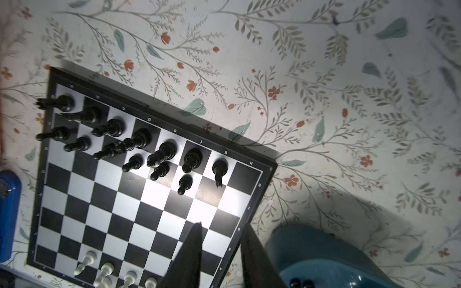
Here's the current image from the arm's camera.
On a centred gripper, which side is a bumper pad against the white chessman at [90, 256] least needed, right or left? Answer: right
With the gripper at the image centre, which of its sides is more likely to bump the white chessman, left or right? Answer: left
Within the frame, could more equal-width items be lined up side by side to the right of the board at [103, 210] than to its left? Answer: yes
